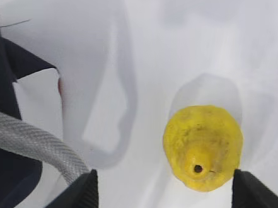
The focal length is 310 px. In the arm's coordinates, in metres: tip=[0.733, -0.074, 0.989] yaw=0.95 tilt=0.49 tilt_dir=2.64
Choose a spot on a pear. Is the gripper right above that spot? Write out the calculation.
Pear: pixel (202, 147)
Where the gripper would land: (170, 169)
Error right in the image ≈ 0.024 m
Error up in the image ≈ 0.017 m
Image right, in the arm's axes = (cos(yaw), sin(yaw)) = (cos(0.95), sin(0.95)) = (0.582, 0.813)
Image up, in the arm's axes = (-sin(yaw), cos(yaw)) = (-0.813, 0.582)
Move = error right × image right + error up × image up = 0.024 × (0.582, 0.813) + 0.017 × (-0.813, 0.582) = (0.000, 0.029) m
New position = tip + move = (0.733, -0.074) + (0.000, 0.029) = (0.733, -0.045) m
Length of the move = √(0.000² + 0.029²) = 0.029 m
Lined up (within 0.02 m)? 0.029 ≥ 0.02, so no
